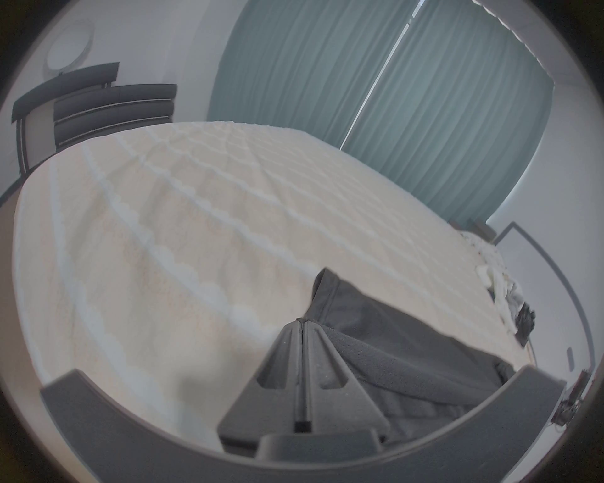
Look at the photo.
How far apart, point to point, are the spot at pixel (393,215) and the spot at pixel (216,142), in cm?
About 48.9cm
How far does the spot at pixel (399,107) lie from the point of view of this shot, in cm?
About 101.0cm
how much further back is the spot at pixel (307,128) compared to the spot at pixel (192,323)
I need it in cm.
About 131.2cm
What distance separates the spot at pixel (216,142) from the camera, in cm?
About 32.1cm
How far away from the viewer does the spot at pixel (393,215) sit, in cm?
About 41.4cm
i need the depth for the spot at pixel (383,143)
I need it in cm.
About 123.5cm
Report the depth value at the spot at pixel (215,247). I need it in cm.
About 13.8cm
